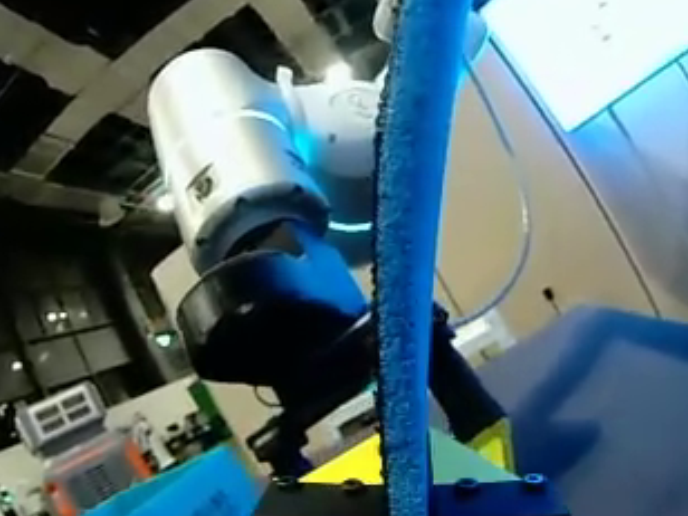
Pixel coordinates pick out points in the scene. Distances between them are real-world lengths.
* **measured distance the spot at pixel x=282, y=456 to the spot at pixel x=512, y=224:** 6 ft
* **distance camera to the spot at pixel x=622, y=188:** 6 ft
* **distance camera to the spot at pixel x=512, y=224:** 7 ft
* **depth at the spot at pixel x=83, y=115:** 18 ft
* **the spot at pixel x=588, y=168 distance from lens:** 6 ft
